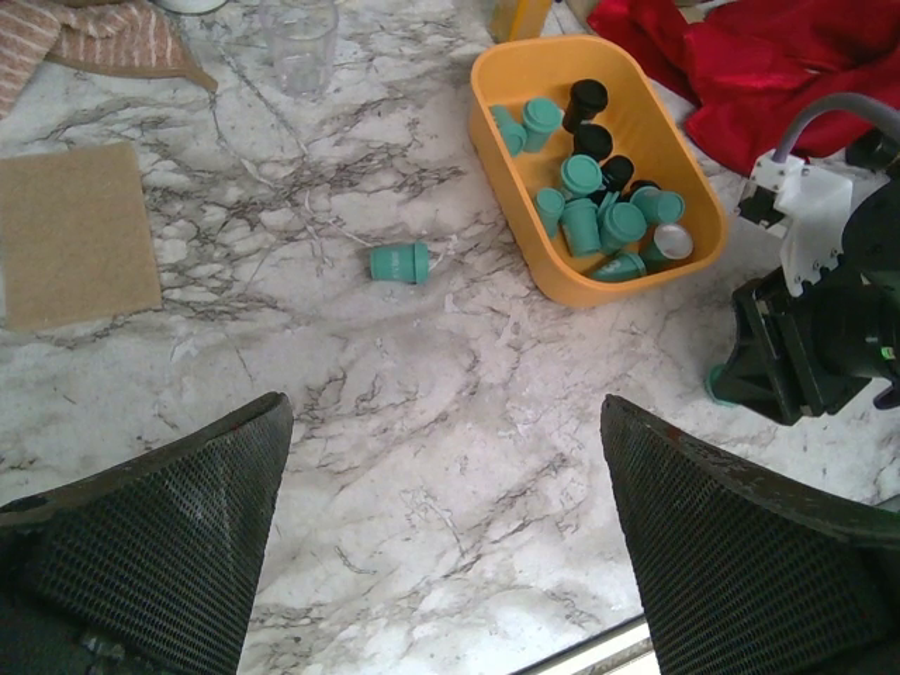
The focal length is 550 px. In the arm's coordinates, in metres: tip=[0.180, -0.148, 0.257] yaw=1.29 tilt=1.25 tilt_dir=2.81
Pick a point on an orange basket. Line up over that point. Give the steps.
Orange basket: pixel (521, 71)
Spot straight below the gripper: (380, 495)
Error right in the picture ≈ 0.108 m
Error up in the picture ≈ 0.369 m
Picture right, in the arm's axes = (cos(yaw), sin(yaw)) = (cos(1.29), sin(1.29)) = (0.277, 0.961)
Picture up, in the arm's axes = (-sin(yaw), cos(yaw)) = (-0.961, 0.277)
Move = error right × picture right + error up × picture up = 0.108 × (0.277, 0.961) + 0.369 × (-0.961, 0.277) = (-0.325, 0.206) m
Goal = tip + move = (0.180, -0.148) + (-0.325, 0.206) = (-0.145, 0.058) m
Length of the move = √((-0.325)² + 0.206²) = 0.385 m
Lined up before the move (within 0.02 m)? 0.385 ≥ 0.02, so no
